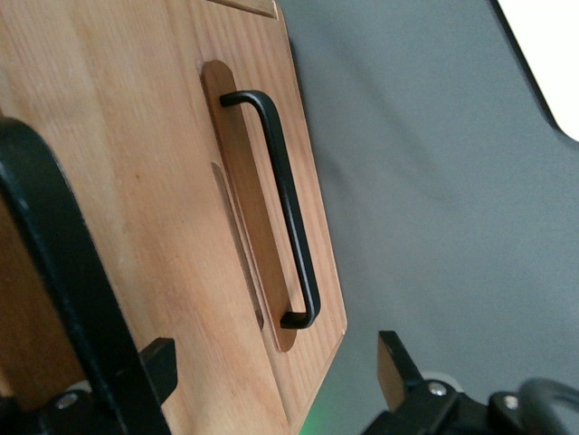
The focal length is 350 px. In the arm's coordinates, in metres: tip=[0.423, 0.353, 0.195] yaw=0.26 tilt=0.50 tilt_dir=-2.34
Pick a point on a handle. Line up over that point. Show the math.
Handle: pixel (292, 321)
Spot straight below the gripper: (378, 197)
Offset right in the image ~ -0.027 m
Offset up in the image ~ -0.056 m
Image right, in the arm's axes = (cos(yaw), sin(yaw)) = (cos(0.26), sin(0.26)) = (0.966, 0.257)
Image up, in the arm's axes = (-sin(yaw), cos(yaw)) = (-0.257, 0.966)
Move = offset right * image right + offset up * image up = -0.027 * (0.966, 0.257) + (-0.056) * (-0.257, 0.966) = (-0.012, -0.061) m
Goal = tip + move = (0.423, 0.353) + (-0.012, -0.061) = (0.411, 0.292) m
Distance to move = sqrt((-0.012)**2 + (-0.061)**2) = 0.062 m
Lined up already (within 0.02 m)? 0.062 >= 0.02, so no
